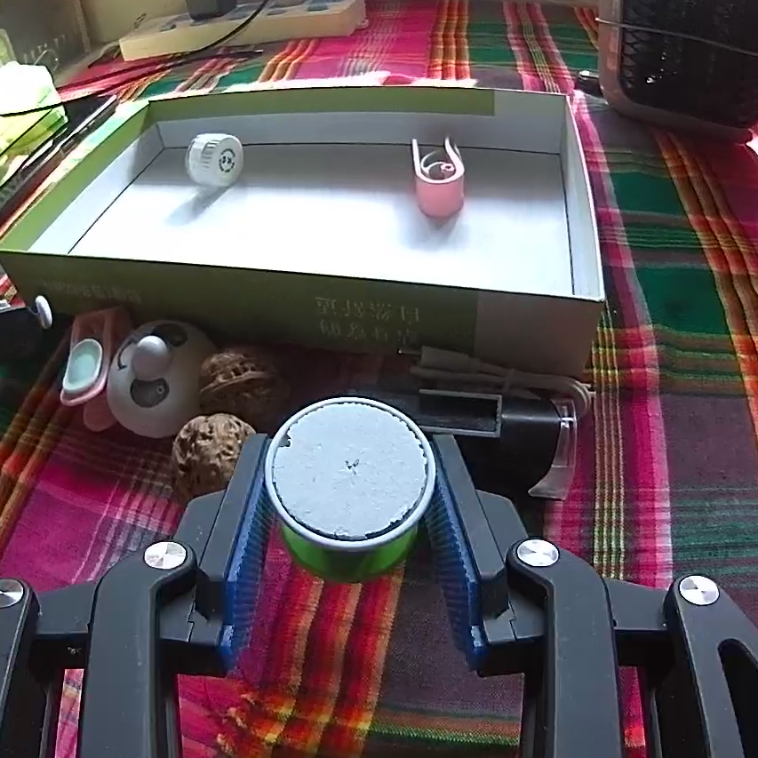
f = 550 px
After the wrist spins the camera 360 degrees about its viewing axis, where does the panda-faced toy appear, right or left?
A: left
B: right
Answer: A
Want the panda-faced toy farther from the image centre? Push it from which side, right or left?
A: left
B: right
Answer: B
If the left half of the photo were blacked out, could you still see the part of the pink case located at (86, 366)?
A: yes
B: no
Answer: B
